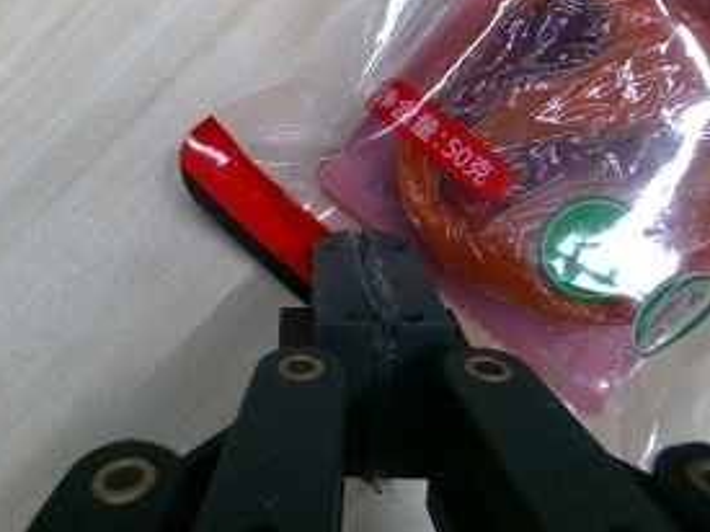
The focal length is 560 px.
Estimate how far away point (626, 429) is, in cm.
9.7
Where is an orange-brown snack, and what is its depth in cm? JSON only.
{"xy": [600, 89], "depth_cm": 9.8}
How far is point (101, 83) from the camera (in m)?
0.12
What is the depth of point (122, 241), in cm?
11.6
